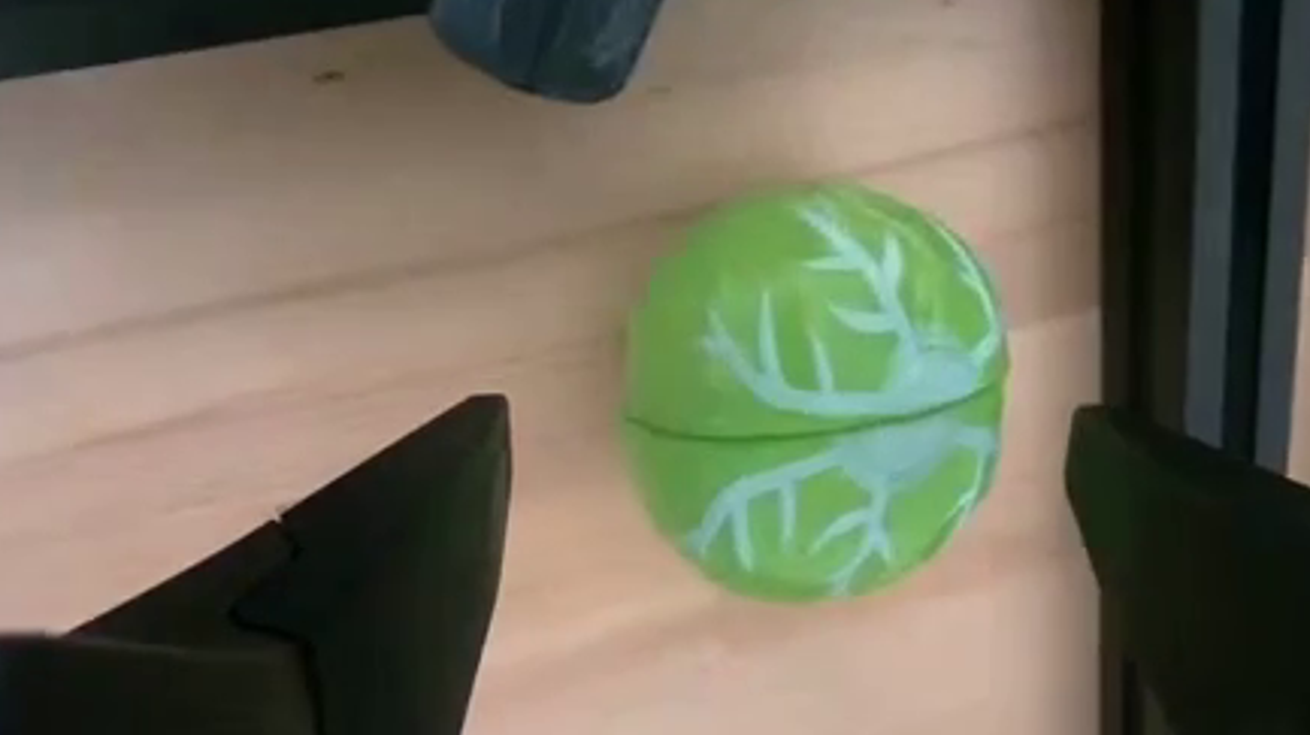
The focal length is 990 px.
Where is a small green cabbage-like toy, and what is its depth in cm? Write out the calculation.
Position in the image: (812, 391)
Edge pixels: (815, 182), (815, 600)
Apparent size = 600 - 182 = 418 px
Real size ~ 5.0 cm
Depth = focal length * real size / apparent size = 990 * 5.0 / 418 = 11.8 cm
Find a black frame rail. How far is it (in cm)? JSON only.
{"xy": [1232, 179], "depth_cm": 14.7}
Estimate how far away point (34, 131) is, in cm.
12.4
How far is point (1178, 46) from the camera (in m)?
0.143
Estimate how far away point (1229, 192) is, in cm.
14.8
